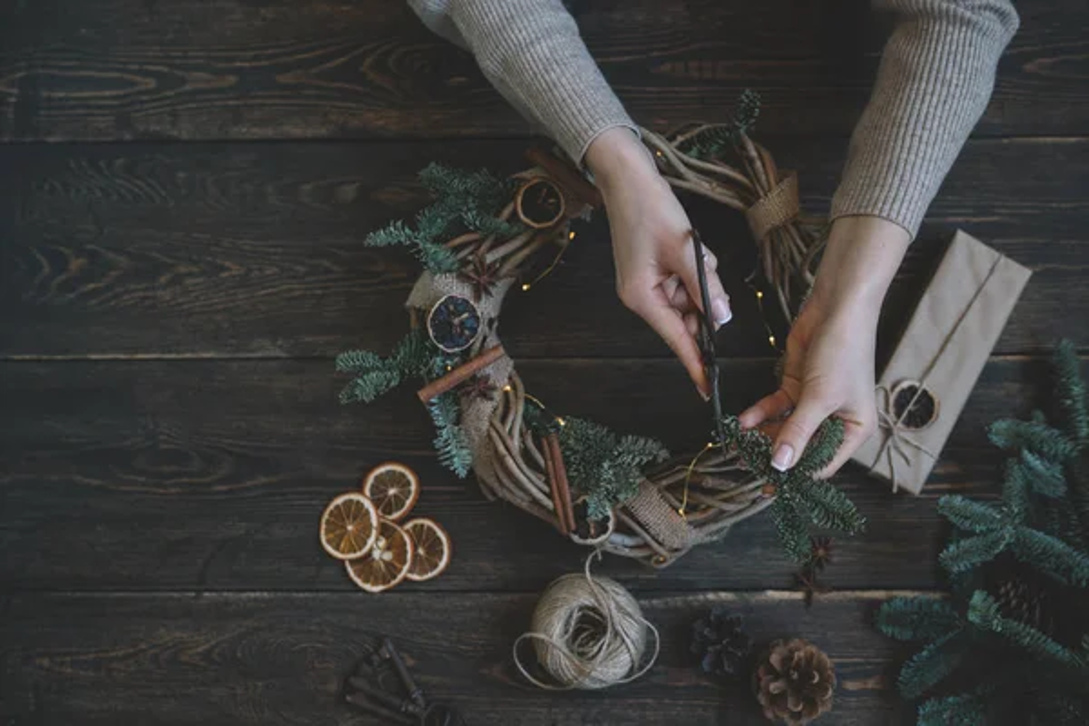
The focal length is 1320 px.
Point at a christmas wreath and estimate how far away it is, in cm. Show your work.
Position in the image: (569, 447)
Endpoints: (420, 215), (855, 530)
Span in the image = sqrt((855 - 420)^2 + (530 - 215)^2) = 537 px
Physical span ≈ 40.6 cm
Distance = focal length * physical span / span in the image = 1320 * 40.6 / 537 = 99.8 cm
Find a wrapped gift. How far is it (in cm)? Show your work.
Position in the image: (941, 360)
Endpoints: (886, 478), (991, 249)
Span in the image = sqrt((991 - 886)^2 + (478 - 249)^2) = 252 px
Physical span ≈ 19.9 cm
Distance = focal length * physical span / span in the image = 1320 * 19.9 / 252 = 104.2 cm
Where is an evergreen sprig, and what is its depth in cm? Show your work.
Position in the image: (451, 215)
Endpoints: (369, 245), (510, 182)
Span in the image = sqrt((510 - 369)^2 + (245 - 182)^2) = 154 px
Physical span ≈ 11.9 cm
Distance = focal length * physical span / span in the image = 1320 * 11.9 / 154 = 102.0 cm
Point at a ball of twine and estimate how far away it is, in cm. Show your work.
Position in the image: (588, 634)
Endpoints: (523, 634), (657, 636)
Span in the image = sqrt((657 - 523)^2 + (636 - 634)^2) = 134 px
Physical span ≈ 10.4 cm
Distance = focal length * physical span / span in the image = 1320 * 10.4 / 134 = 102.4 cm
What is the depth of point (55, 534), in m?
1.099
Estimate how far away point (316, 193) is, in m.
1.104
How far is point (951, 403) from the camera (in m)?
1.042
